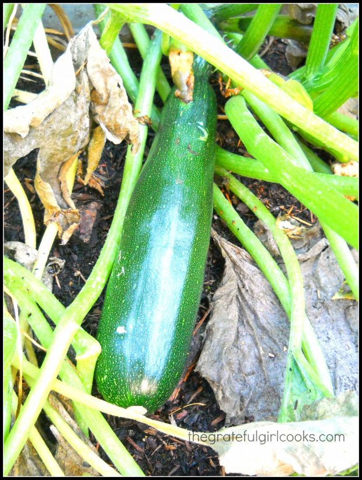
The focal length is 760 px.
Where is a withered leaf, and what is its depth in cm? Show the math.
Location: (69, 122)
Edges: (44, 222), (90, 24)
Size in the image = sqrt((90 - 44)^2 + (222 - 24)^2) = 203 px
Real size: about 18.7 cm
Distance = focal length * real size / size in the image = 760 * 18.7 / 203 = 70.0 cm
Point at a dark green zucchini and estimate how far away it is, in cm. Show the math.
Location: (161, 259)
Edges: (131, 404), (198, 75)
Size in the image = sqrt((198 - 131)^2 + (404 - 75)^2) = 336 px
Real size: about 31.4 cm
Distance = focal length * real size / size in the image = 760 * 31.4 / 336 = 71.0 cm
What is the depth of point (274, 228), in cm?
78.7
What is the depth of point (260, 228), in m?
0.823
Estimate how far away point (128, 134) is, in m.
0.741
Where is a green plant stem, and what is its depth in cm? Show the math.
Location: (275, 282)
Edges: (215, 186), (331, 393)
Size in the image = sqrt((331 - 215)^2 + (393 - 186)^2) = 237 px
Real size: about 23.7 cm
Distance = focal length * real size / size in the image = 760 * 23.7 / 237 = 76.0 cm
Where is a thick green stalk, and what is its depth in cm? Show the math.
Location: (91, 282)
Edges: (7, 468), (158, 37)
Size in the image = sqrt((158 - 7)^2 + (468 - 37)^2) = 457 px
Real size: about 41.2 cm
Distance = focal length * real size / size in the image = 760 * 41.2 / 457 = 68.5 cm
